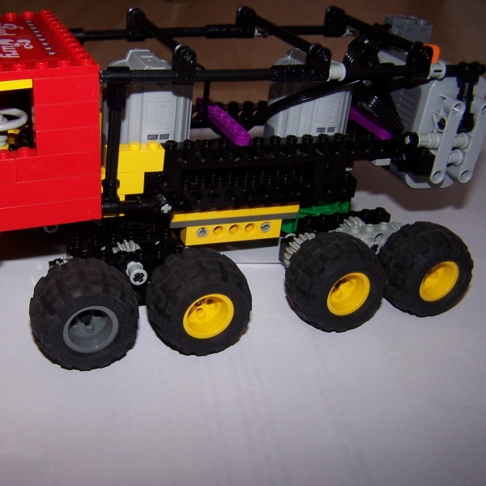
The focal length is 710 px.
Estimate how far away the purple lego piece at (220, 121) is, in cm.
32.6
